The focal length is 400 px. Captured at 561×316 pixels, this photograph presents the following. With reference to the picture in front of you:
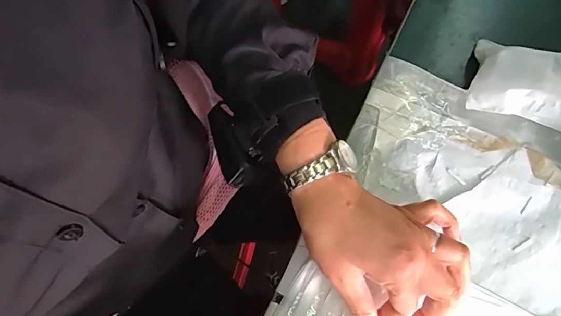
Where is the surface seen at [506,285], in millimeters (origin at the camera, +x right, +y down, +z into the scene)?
(194, 110, 343)

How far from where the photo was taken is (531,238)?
0.354 meters

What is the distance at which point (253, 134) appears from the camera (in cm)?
30.9

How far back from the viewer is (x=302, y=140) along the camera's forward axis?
0.291 meters

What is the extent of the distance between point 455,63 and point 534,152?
0.114 m

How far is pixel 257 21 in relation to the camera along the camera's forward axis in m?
0.308

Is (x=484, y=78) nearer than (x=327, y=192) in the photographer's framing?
No

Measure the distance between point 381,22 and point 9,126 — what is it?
41.69 inches

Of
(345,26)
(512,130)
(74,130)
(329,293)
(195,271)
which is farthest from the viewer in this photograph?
(345,26)

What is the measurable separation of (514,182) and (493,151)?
33mm

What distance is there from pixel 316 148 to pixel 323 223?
0.054 metres

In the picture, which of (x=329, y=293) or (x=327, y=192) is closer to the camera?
(x=327, y=192)

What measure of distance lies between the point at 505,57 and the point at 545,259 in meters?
0.185

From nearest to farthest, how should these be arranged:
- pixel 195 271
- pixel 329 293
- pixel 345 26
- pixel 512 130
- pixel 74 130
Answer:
pixel 74 130 < pixel 329 293 < pixel 512 130 < pixel 195 271 < pixel 345 26

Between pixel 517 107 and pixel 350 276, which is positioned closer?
pixel 350 276

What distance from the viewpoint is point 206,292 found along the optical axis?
505mm

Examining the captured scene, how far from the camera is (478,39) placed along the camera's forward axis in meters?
0.412

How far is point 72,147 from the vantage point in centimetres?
17.4

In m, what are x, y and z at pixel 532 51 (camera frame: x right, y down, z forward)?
(0.234, -0.099, 0.370)

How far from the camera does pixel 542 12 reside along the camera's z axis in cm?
42.1

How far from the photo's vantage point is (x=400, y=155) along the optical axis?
37.9cm

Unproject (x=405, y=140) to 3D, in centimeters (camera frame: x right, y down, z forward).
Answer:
(12.0, -1.7, 38.3)

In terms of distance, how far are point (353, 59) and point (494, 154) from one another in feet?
2.732
